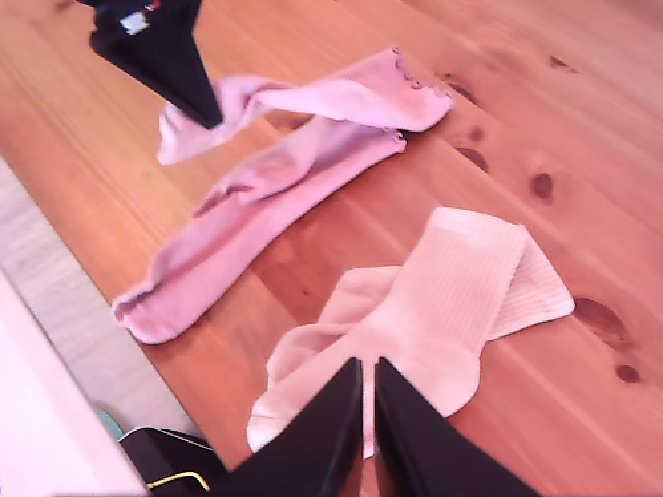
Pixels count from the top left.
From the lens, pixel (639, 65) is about 508 mm away.
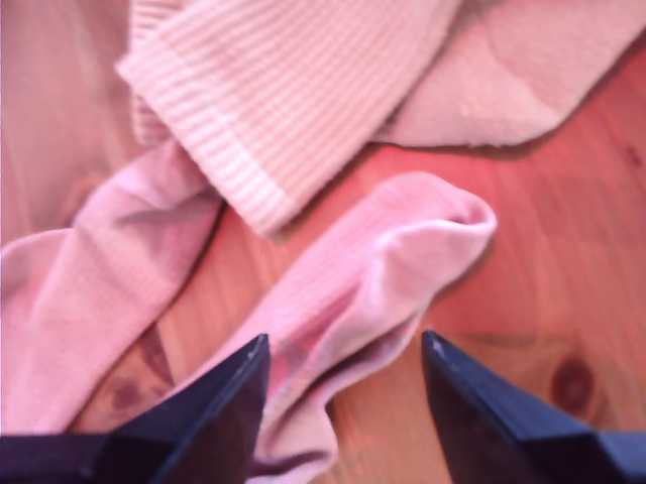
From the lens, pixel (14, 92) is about 196 mm away.
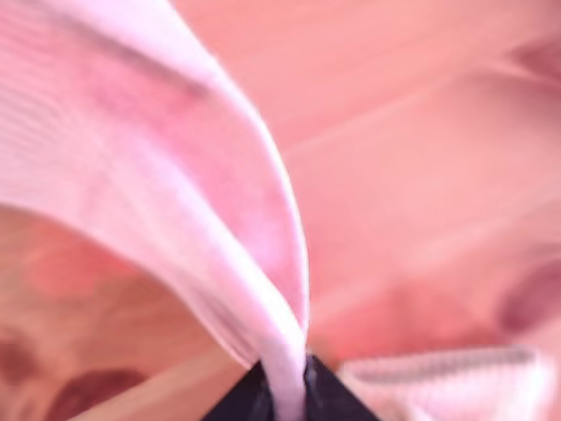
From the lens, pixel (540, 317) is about 227 mm away.
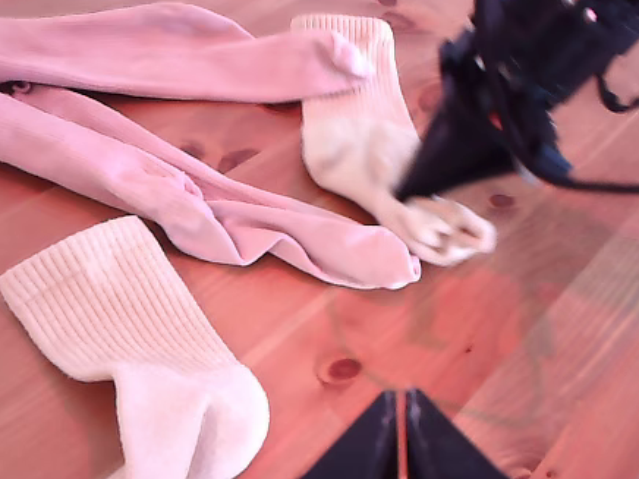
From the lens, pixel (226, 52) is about 424 mm away.
